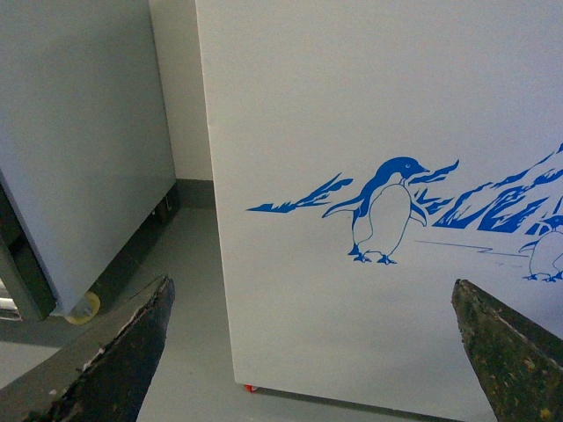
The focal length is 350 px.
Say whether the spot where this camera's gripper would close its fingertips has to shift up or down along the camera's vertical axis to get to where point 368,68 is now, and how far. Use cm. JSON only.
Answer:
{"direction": "up", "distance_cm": 14.1}

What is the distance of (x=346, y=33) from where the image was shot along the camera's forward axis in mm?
273

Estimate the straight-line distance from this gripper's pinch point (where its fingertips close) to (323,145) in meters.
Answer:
0.238

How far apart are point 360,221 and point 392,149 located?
0.079 metres

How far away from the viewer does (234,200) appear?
369mm

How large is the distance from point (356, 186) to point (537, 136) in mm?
153

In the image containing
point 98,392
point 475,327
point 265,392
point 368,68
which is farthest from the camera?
point 265,392

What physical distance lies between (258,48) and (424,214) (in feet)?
0.705

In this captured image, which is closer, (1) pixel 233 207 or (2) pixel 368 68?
(2) pixel 368 68

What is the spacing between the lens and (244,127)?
0.326 meters

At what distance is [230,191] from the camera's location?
36.4 centimetres

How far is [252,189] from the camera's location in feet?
1.177

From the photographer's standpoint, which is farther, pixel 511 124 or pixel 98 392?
pixel 511 124

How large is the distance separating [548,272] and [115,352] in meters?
0.410

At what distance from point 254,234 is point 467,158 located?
0.723 ft

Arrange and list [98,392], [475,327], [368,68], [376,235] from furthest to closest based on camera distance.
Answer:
[376,235] → [368,68] → [475,327] → [98,392]

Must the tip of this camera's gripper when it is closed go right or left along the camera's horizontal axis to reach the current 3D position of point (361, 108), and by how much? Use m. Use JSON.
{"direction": "right", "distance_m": 0.060}

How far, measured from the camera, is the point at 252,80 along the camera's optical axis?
0.303m

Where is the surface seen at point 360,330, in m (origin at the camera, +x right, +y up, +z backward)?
(0.097, -0.141, -0.431)

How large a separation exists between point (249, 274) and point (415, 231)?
0.193m

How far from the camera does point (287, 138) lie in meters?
0.324

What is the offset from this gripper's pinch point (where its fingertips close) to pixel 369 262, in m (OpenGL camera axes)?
(0.086, -0.029, -0.275)

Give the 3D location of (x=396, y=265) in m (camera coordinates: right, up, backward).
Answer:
(0.122, -0.053, -0.373)

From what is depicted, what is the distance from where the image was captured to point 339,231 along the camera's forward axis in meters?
0.364

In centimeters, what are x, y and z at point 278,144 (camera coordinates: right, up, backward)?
(-0.3, 6.7, -32.9)

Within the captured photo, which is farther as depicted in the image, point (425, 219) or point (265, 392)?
point (265, 392)

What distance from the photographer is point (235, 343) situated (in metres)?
0.495
